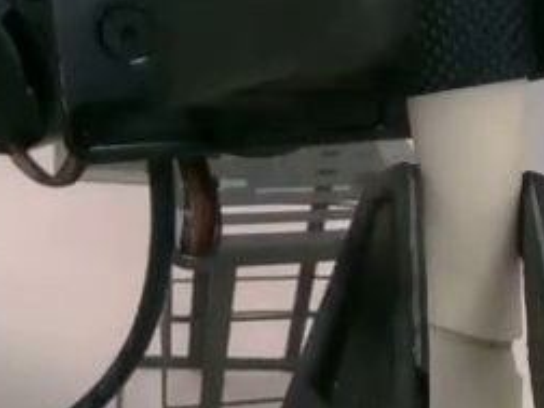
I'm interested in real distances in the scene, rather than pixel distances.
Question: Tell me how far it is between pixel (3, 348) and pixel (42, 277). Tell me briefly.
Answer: About 88 millimetres.

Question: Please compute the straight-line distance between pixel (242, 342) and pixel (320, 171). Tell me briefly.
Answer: Roughly 228 millimetres.

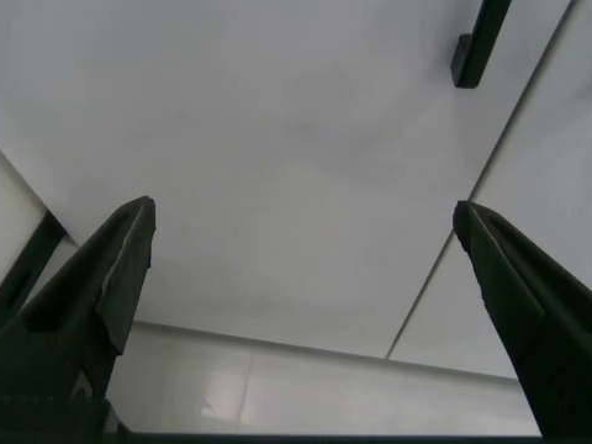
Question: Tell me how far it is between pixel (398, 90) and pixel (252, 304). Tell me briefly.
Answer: About 329 millimetres.

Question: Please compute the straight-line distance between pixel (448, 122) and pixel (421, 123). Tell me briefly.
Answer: Roughly 16 millimetres.

